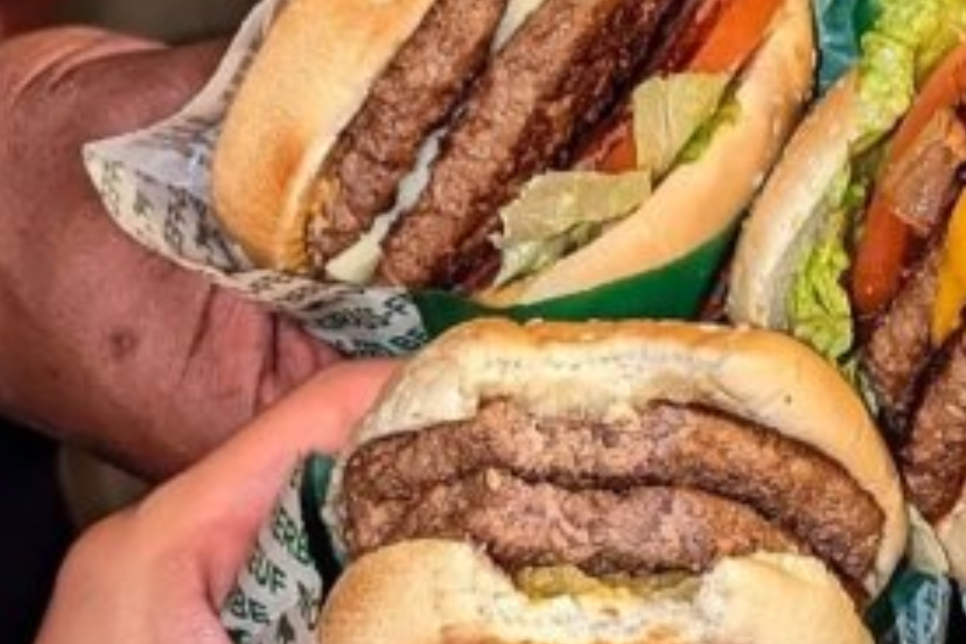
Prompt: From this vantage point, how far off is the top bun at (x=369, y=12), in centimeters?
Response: 73.1 cm

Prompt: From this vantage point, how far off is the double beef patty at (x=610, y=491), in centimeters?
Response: 68.0 cm

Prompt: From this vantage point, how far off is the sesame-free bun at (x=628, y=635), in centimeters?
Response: 67.2 cm

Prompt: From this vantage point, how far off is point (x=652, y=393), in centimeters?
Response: 68.5 cm

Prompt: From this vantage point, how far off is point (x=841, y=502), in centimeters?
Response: 69.5 cm

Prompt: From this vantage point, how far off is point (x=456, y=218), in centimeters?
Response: 73.4 cm

